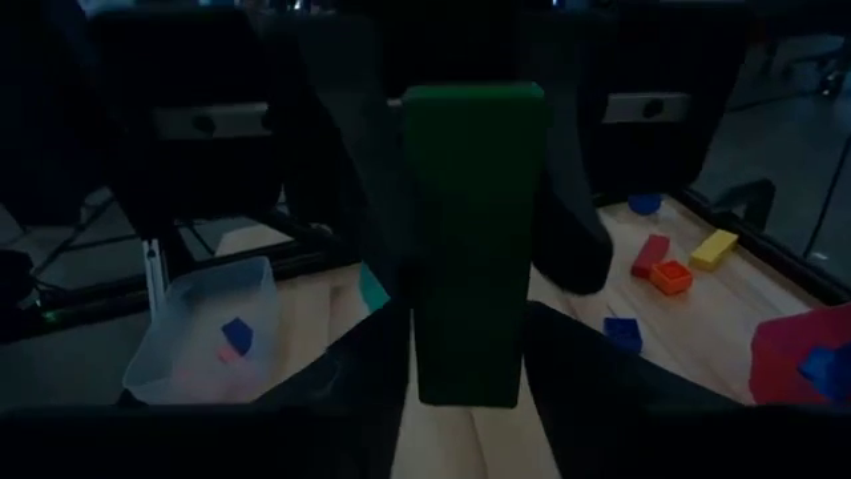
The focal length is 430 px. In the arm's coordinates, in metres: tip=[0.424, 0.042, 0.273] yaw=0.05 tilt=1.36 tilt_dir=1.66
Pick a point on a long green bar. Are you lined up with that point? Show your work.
Long green bar: at (476, 127)
Where the gripper would land if lowered vertically: (470, 314)
Gap right in the picture ≈ 0.007 m
Gap up in the picture ≈ -0.006 m, after correcting for the viewing angle (in raw pixels, the point is above the landing spot)
Picture right, in the arm's axes = (cos(yaw), sin(yaw)) = (cos(0.05), sin(0.05)) = (0.999, 0.050)
Picture up, in the arm's axes = (-sin(yaw), cos(yaw)) = (-0.050, 0.999)
Move = gap right × picture right + gap up × picture up = 0.007 × (0.999, 0.050) + (-0.006) × (-0.050, 0.999) = (0.007, -0.006) m
Goal = tip + move = (0.424, 0.042) + (0.007, -0.006) = (0.431, 0.036) m
Length of the move = √(0.007² + (-0.006)²) = 0.009 m
Lined up (within 0.02 m)? 0.009 < 0.02, so yes
